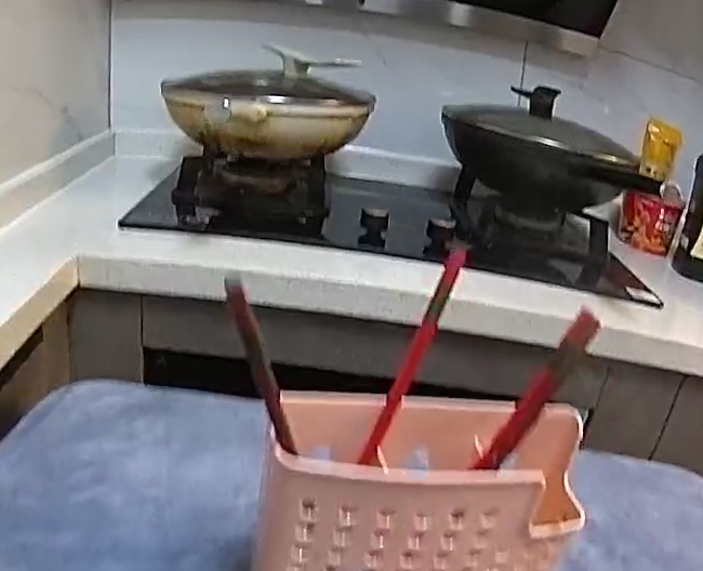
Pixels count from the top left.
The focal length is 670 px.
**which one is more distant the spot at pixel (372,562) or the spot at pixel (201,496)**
the spot at pixel (201,496)

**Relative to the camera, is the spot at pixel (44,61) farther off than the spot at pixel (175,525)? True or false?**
true

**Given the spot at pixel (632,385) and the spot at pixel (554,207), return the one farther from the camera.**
the spot at pixel (554,207)

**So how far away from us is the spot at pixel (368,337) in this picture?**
0.797 m

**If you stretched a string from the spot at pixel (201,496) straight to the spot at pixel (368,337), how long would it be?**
0.370 m

